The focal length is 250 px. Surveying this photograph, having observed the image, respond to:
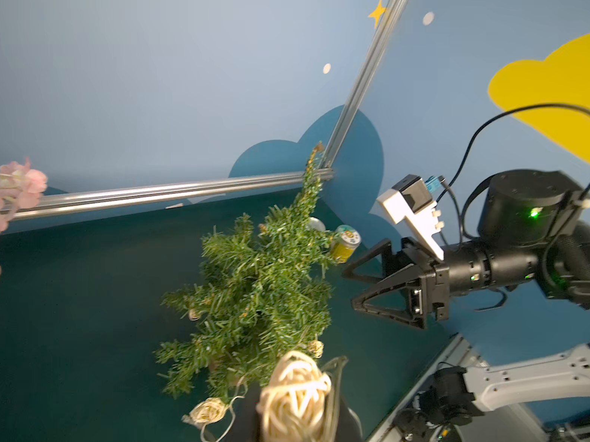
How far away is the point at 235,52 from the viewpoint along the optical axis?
586mm

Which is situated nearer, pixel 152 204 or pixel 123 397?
pixel 123 397

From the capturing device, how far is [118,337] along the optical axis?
17.51 inches

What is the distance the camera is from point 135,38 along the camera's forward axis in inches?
18.31

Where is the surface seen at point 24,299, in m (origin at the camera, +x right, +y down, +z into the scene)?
(-0.485, 0.131, 0.430)

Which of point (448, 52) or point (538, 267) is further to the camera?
point (448, 52)

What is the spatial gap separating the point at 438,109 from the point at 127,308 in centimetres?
88.1

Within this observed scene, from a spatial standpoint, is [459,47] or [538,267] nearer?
[538,267]

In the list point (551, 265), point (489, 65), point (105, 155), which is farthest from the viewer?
point (489, 65)

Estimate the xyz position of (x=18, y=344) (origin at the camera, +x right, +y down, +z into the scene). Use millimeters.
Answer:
(-453, 188, 388)

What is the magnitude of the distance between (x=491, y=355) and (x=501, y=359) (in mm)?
22

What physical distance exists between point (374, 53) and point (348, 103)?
15.1 cm

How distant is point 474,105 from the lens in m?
0.66

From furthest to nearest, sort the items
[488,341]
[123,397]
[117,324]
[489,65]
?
1. [488,341]
2. [489,65]
3. [117,324]
4. [123,397]

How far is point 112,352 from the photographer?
1.402ft

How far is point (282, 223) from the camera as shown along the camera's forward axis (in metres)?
0.28

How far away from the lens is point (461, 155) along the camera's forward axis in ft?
2.29

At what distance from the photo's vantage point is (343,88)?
851 millimetres

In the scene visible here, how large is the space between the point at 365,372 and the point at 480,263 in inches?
16.63

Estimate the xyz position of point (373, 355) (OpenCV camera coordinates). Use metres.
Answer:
(0.194, 0.314, 0.614)

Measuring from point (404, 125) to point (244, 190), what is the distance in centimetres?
52.9

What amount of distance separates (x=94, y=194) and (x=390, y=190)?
2.043ft

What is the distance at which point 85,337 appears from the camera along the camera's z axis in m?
0.43
